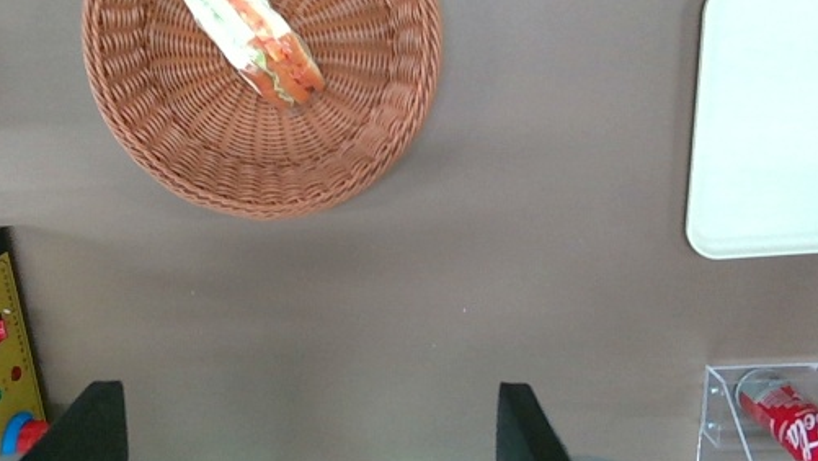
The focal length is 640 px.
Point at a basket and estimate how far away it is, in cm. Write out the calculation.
Position in the image: (376, 98)
Edges: (82, 35), (441, 35)
Span in pixels = 441 − 82 = 359 px
Real span ≈ 29.3 cm
Distance from the camera = focal length × real span ÷ span in pixels = 640 × 29.3 ÷ 359 = 52.2 cm
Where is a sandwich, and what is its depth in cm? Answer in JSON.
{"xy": [248, 23], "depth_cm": 50.2}
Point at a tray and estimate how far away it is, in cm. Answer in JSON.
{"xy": [792, 115], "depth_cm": 58.4}
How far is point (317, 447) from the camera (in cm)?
68.4
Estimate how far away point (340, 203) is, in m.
0.61
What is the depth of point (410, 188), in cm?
60.9
